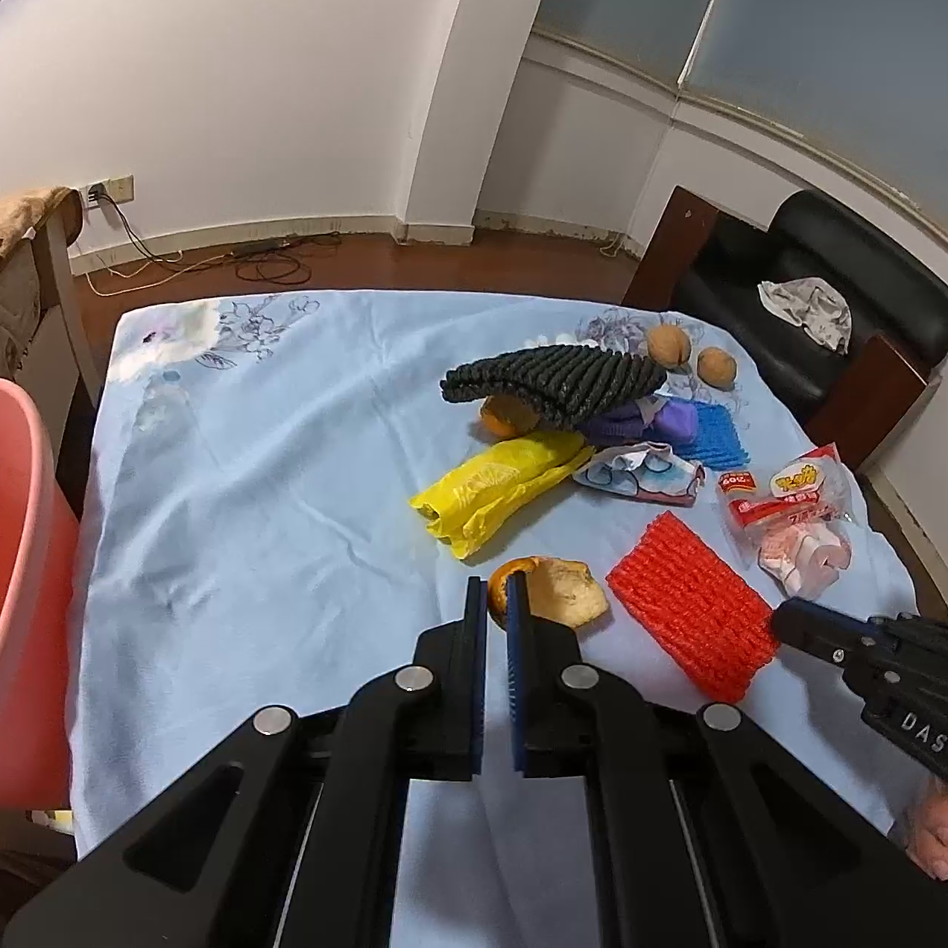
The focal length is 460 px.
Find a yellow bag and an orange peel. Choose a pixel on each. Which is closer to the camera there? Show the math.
Yellow bag: at (494, 487), depth ~ 19.2 cm
Orange peel: at (565, 591), depth ~ 15.8 cm
Compare the depths: 15.8 < 19.2
Answer: orange peel
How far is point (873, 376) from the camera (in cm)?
73.9
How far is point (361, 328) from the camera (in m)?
0.269
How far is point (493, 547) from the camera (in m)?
0.201
